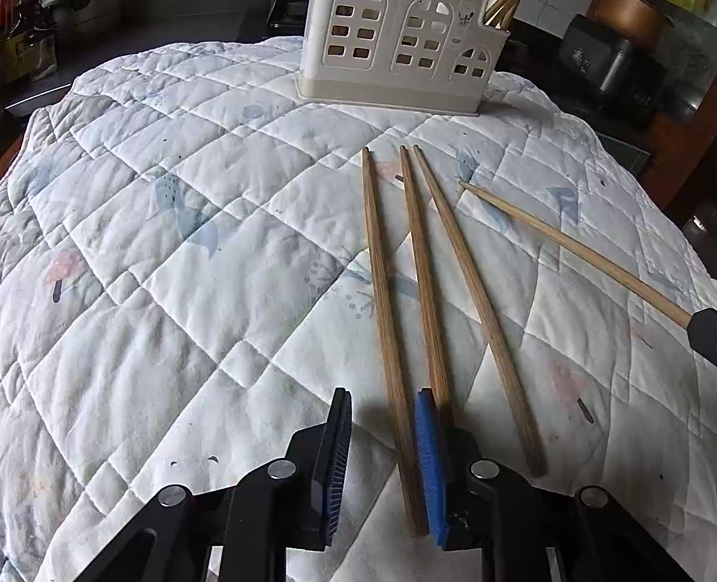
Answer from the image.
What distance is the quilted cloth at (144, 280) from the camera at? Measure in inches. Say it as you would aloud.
six inches
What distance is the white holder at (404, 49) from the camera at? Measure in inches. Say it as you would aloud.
eleven inches
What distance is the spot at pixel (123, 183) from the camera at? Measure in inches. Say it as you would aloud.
eight inches
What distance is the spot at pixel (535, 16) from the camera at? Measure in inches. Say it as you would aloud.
thirty-five inches
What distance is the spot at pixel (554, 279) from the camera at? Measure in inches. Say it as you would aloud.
eight inches
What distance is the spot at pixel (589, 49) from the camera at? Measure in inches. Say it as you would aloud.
twenty-seven inches
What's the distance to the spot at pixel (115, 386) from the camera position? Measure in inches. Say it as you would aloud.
five inches
